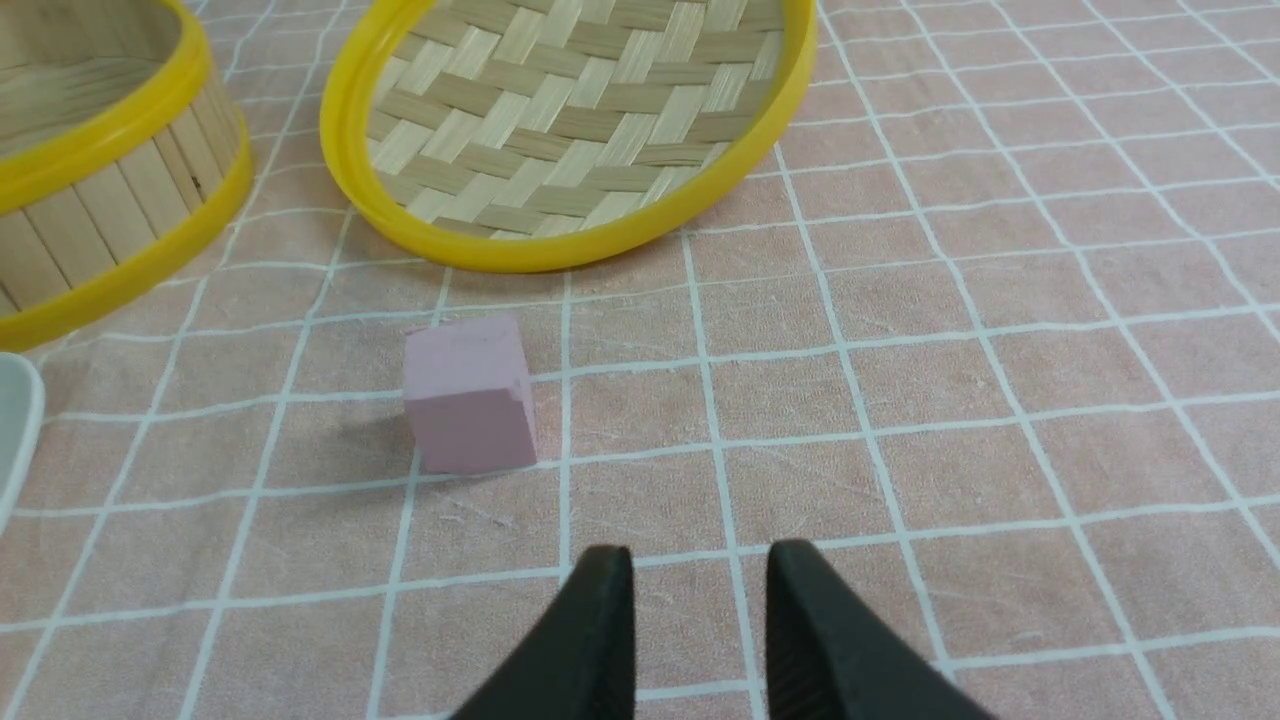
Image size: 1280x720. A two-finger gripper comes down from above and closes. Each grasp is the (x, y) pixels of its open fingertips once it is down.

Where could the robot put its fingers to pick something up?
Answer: [[390, 431], [566, 401]]

